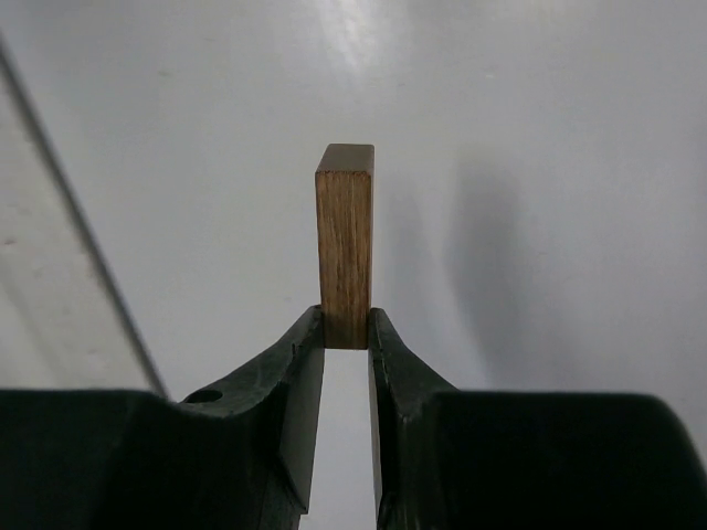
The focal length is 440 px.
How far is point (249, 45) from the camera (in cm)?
23.1
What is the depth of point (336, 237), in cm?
12.0
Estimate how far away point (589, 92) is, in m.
0.186
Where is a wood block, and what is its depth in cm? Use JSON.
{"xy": [345, 173], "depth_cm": 11.2}
